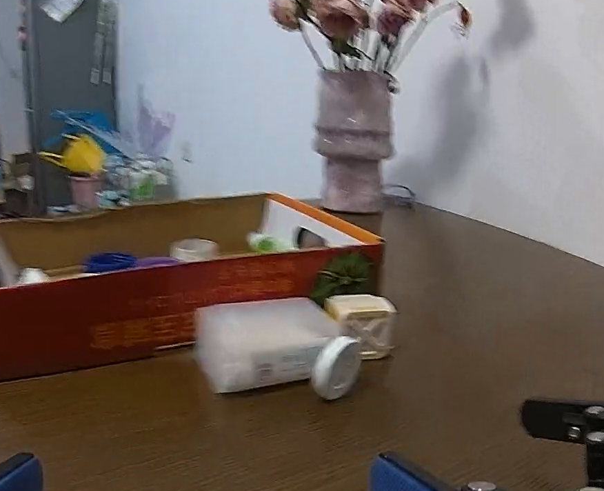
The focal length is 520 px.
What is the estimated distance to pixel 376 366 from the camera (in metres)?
0.360

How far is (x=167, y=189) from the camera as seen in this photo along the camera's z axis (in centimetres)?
222.5

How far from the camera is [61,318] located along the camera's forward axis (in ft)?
1.009

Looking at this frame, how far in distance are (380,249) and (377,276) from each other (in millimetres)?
22

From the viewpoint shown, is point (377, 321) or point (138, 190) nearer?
point (377, 321)

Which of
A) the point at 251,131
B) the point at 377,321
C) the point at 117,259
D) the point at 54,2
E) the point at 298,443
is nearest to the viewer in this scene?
the point at 298,443

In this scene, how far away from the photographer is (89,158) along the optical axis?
256.7 cm

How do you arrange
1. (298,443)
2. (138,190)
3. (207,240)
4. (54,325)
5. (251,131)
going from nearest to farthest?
(298,443) < (54,325) < (207,240) < (251,131) < (138,190)

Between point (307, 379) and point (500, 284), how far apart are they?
32.1 cm

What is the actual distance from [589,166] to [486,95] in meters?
0.229

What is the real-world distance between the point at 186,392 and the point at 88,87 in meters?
3.028

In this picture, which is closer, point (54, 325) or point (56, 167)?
point (54, 325)

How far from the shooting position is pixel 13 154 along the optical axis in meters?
3.912

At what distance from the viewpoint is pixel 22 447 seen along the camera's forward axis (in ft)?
0.785

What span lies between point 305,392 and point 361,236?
16.7cm

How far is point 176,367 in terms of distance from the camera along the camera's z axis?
1.115ft

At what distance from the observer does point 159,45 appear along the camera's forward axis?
2.234 meters

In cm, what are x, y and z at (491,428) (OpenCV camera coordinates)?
(12.3, 10.8, 29.3)

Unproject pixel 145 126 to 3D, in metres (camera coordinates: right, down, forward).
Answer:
(-0.779, -0.630, 2.521)

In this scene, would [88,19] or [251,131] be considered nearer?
[251,131]

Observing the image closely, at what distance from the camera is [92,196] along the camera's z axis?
260.3 centimetres

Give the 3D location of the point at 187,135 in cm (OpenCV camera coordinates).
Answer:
(-45.6, -46.4, 207.2)

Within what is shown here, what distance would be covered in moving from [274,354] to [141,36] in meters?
2.526
